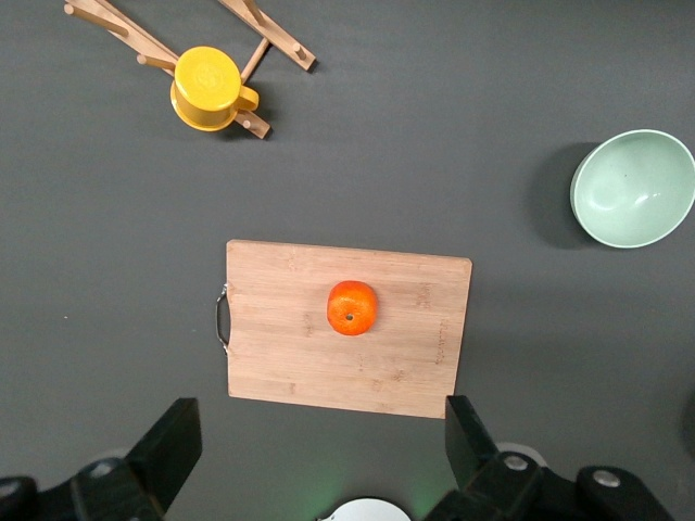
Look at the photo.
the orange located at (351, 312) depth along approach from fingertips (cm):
36
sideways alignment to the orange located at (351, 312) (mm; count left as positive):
-10
